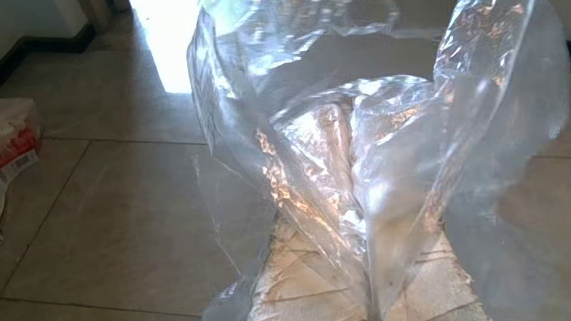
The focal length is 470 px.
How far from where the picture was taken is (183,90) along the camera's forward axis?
4.126ft

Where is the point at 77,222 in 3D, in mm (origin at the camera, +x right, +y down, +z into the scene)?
(-427, 127, 989)

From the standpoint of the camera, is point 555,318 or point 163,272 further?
point 163,272

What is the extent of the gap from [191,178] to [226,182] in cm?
8.1

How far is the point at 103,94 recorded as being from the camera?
4.177 feet

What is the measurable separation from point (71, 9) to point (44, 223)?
69.4cm

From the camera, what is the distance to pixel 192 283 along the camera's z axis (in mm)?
868

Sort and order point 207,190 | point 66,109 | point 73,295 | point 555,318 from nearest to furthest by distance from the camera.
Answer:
point 555,318
point 73,295
point 207,190
point 66,109

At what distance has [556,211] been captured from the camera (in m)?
0.890

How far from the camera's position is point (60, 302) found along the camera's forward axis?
2.852 feet

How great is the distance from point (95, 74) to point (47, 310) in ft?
2.321

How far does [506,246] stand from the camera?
33.56 inches

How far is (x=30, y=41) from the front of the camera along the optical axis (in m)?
1.429

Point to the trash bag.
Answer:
(391, 33)

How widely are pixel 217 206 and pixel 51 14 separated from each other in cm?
82.3

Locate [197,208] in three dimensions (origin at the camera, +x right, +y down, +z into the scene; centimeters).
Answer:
(-18.0, 9.9, 98.3)

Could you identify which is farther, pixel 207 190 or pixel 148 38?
pixel 148 38

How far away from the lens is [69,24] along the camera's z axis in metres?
1.384
